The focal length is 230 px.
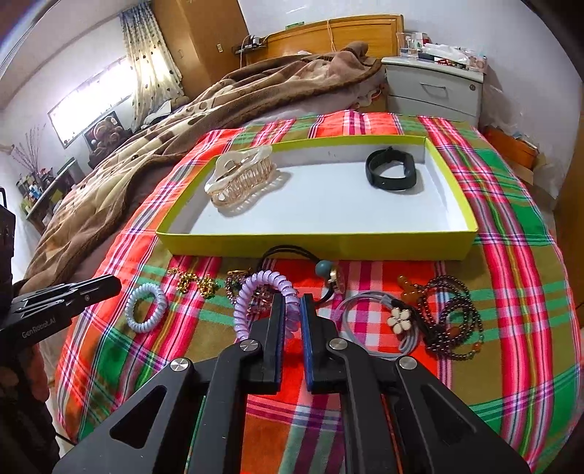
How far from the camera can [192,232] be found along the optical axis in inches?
9.19

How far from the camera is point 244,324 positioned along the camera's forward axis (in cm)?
13.4

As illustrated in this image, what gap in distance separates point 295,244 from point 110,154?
2.196 metres

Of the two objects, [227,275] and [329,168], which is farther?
[329,168]

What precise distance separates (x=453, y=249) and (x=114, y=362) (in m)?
0.308

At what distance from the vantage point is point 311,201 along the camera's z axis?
0.217 meters

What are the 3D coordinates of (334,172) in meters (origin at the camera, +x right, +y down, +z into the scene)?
(0.050, -0.082, 0.242)

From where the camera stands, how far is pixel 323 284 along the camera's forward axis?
0.161 m

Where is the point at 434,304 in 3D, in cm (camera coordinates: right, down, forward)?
(9.9, 4.1, 12.9)

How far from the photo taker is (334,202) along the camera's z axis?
0.209m

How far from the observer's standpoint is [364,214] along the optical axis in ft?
0.624

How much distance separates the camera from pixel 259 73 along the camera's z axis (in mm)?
1112

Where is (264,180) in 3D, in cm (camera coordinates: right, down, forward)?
(-3.1, -7.5, 25.3)

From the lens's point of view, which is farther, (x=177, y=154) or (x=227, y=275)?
(x=177, y=154)

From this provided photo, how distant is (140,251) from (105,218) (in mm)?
463

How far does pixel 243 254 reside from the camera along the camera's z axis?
18.7 cm

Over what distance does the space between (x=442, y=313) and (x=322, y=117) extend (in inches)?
14.77

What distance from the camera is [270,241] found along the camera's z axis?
16.2 cm

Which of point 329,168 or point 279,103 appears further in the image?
point 279,103

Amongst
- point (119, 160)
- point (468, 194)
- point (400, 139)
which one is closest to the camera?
point (468, 194)

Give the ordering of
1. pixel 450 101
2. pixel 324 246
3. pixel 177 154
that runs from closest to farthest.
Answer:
pixel 324 246, pixel 177 154, pixel 450 101

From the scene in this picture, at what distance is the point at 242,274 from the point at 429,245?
0.471 feet

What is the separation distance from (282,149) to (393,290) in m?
0.209
